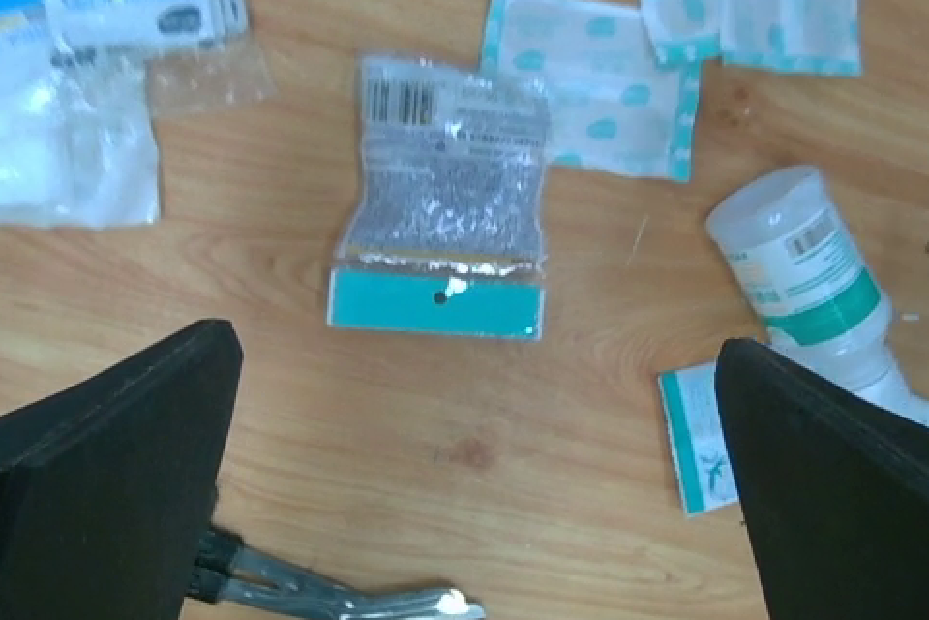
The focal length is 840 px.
<question>Is the teal strip at x=670, y=378 to the gripper's left or to its right? Answer in a sentence.</question>
<answer>Aligning the TCP with the teal strip at x=670, y=378 requires a shift to the right.</answer>
